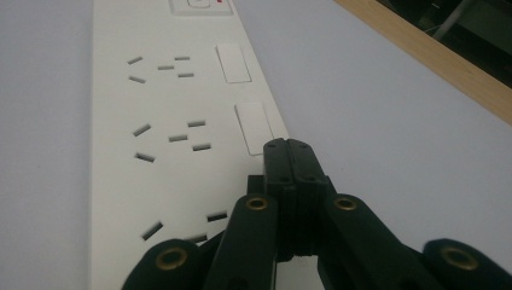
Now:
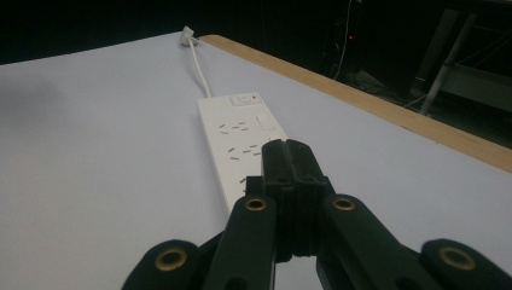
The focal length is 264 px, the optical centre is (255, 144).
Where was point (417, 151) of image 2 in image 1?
[491, 145]
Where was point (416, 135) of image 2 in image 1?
[487, 112]
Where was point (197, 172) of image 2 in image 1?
[69, 165]
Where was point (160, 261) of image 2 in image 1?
on the gripper
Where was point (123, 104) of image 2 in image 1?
out of view
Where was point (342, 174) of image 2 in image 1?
[369, 190]
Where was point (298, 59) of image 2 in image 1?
out of view
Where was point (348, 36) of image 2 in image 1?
out of view
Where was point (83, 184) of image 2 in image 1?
out of view
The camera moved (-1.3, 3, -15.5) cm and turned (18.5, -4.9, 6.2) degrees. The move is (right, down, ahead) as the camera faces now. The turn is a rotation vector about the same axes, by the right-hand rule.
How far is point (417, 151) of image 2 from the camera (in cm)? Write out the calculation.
Match in image 1: (491, 145)
Lens distortion: small
Without the rotation = (491, 145) rotated by (-18.5, 4.9, -6.2) degrees = (550, 206)
Disparity in x = 550 - 417 = 133 px
Pixels from centre = 550 - 255 = 295 px
Depth = (focal length * move right - pixels from centre * move ahead) / disparity = (264 * (-1.3) - 295 * (-15.5)) / 133 = (-343.2 - (-4572.5)) / 133 = 4229.3 / 133 = 31.8 cm
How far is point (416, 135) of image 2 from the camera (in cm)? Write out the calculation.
Match in image 1: (487, 112)
Lens distortion: small
Without the rotation = (487, 112) rotated by (-18.5, 4.9, -6.2) degrees = (529, 170)
Disparity in x = 529 - 416 = 113 px
Pixels from centre = 529 - 255 = 274 px
Depth = (focal length * move right - pixels from centre * move ahead) / disparity = (264 * (-1.3) - 274 * (-15.5)) / 113 = (-343.2 - (-4247)) / 113 = 3903.8 / 113 = 34.5 cm
